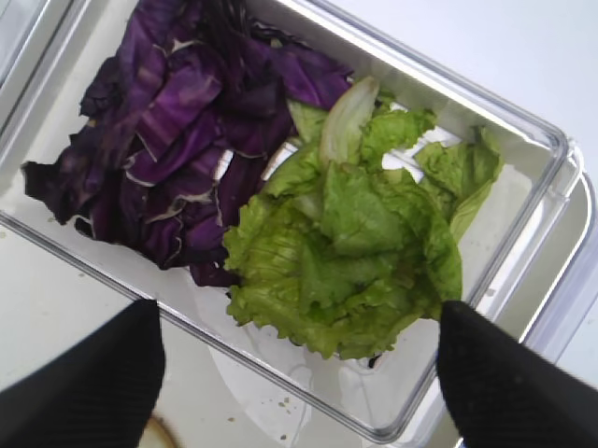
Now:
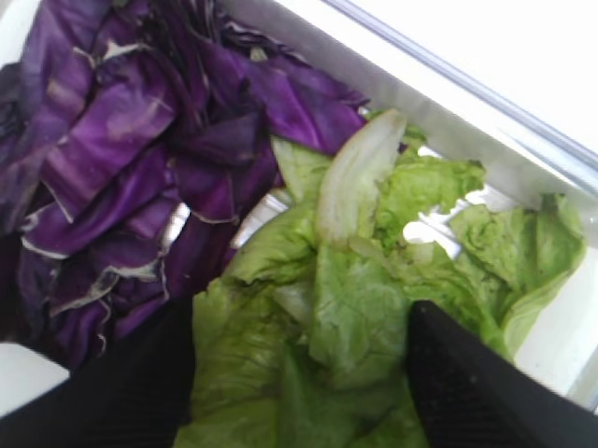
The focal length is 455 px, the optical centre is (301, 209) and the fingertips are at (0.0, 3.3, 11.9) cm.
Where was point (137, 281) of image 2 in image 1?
[199, 204]
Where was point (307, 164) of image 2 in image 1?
[312, 118]
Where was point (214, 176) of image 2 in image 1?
[249, 127]
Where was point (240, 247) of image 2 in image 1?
[267, 179]
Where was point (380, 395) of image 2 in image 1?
[367, 267]
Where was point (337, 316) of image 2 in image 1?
[338, 207]
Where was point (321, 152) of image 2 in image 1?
[321, 108]
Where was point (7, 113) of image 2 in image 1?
[110, 90]
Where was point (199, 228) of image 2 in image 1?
[241, 162]
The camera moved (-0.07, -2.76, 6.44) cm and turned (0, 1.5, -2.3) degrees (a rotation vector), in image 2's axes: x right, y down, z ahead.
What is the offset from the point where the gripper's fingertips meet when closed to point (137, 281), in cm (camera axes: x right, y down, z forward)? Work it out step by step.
In image 1: (199, 204)
Lens distortion: small
Corrected for the turn = (199, 204) rotated by (0, -1.5, 2.3) degrees = (187, 200)
Disparity in y = 200 - 281 = -81 px
Pixels from centre = 200 - 209 = -9 px
Depth = (focal length × move down - pixels from centre × move ahead) / disparity = (455 × (-2.76) - (-9) × 6.44) / (-81) = (-1255.8 - (-57.96)) / (-81) = -1197.84 / (-81) = 14.8 cm
Right of the camera = (x - centre x) × depth / focal length = (137 - 301) × 14.8 / 455 = -5.3 cm
Down from the camera = (y - centre y) × depth / focal length = (281 - 209) × 14.8 / 455 = 2.3 cm
From the fingertips = (right, down, depth) - fingertips = (-5.3, 2.3, 14.8) - (0.0, 3.3, 11.9) = (-5.3, -1.0, 2.9) cm
Between the fingers? no
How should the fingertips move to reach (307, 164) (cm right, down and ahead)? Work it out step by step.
In image 1: (312, 118)
Lens distortion: small
Corrected for the turn = (312, 118) rotated by (0, -1.5, 2.3) degrees = (304, 118)
Disparity in y = 118 - 164 = -46 px
Pixels from centre = 118 - 209 = -91 px
Depth = (focal length × move down - pixels from centre × move ahead) / disparity = (455 × (-2.76) - (-91) × 6.44) / (-46) = (-1255.8 - (-586.04)) / (-46) = -669.76 / (-46) = 14.6 cm
Right of the camera = (x - centre x) × depth / focal length = (307 - 301) × 14.6 / 455 = 0.2 cm
Down from the camera = (y - centre y) × depth / focal length = (164 - 209) × 14.6 / 455 = -1.4 cm
From the fingertips = (right, down, depth) - fingertips = (0.2, -1.4, 14.6) - (0.0, 3.3, 11.9) = (0.2, -4.7, 2.7) cm
Between the fingers? no
